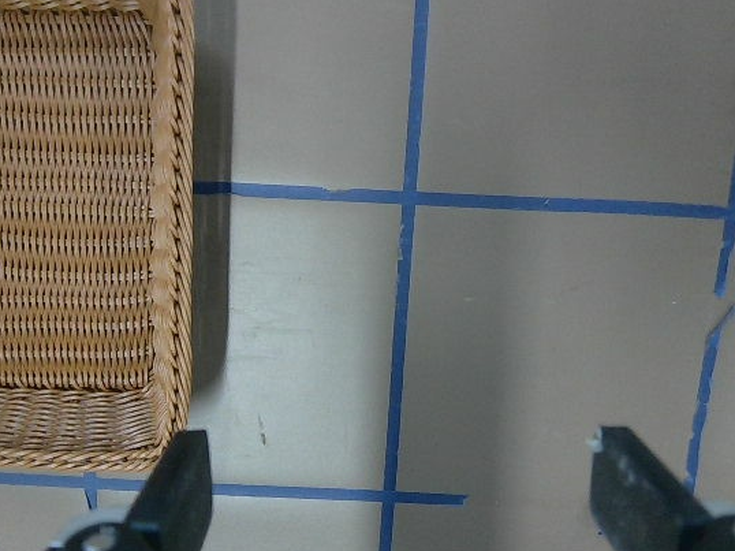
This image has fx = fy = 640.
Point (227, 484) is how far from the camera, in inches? Roughly 19.9 inches
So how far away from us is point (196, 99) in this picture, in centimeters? Roughly 45.7 centimeters
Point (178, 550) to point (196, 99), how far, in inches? Roughly 15.5 inches
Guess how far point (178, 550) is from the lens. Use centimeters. Roughly 11.7 centimeters
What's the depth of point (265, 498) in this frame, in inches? Roughly 20.0 inches
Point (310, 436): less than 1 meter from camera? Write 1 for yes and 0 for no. 1
